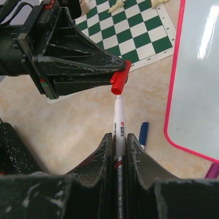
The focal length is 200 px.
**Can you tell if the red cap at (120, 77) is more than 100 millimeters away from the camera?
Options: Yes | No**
Yes

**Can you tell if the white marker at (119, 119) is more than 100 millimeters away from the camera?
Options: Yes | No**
Yes

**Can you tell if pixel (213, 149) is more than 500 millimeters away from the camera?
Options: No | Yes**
No

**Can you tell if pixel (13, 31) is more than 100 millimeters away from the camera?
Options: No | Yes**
Yes

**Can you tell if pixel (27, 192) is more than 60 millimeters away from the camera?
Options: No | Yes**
No

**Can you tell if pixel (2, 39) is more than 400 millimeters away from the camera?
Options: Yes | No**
No

